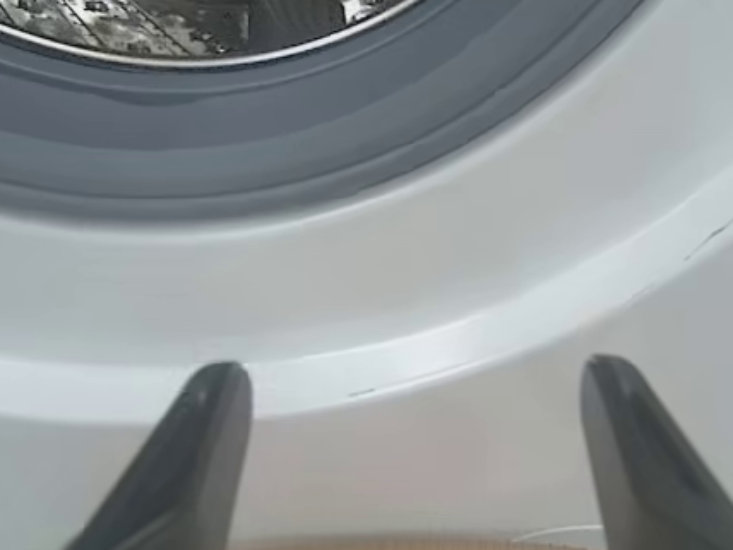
Guess how far the point at <487, 298> is from the lens. I need it in cm.
30.6 centimeters
How far is the point at <401, 139> from me, looking through this camera in cm?
26.1 centimeters
Is the point at <661, 451> or the point at <84, 353> the nearer one?
The point at <661, 451>
please estimate depth for the point at <47, 120>
I need it in cm.
26.9 centimeters
which is nearer, the point at <684, 472> or the point at <158, 295>
The point at <684, 472>
